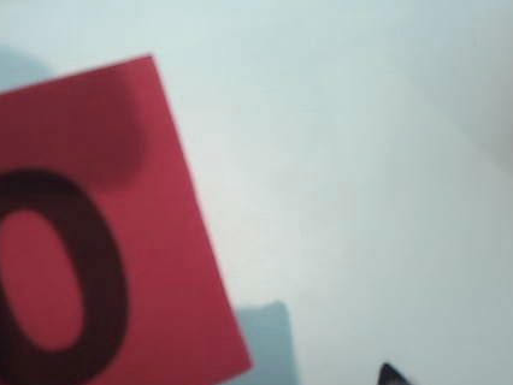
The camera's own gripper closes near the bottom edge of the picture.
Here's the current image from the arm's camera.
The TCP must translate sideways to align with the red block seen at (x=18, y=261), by 1.7 centimeters left.
